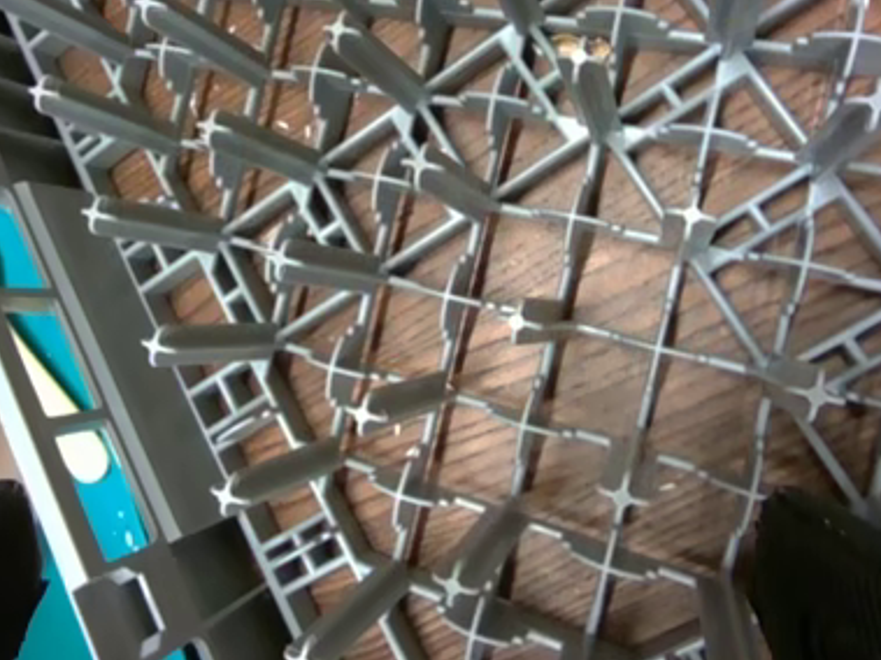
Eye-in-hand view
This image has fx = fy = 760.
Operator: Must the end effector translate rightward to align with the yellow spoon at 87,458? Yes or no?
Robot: No.
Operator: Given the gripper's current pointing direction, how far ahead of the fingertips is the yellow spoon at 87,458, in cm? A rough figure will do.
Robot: 20cm more.
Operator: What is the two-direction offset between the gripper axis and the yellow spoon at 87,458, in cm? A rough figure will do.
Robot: Go 14cm to the left and 16cm down.
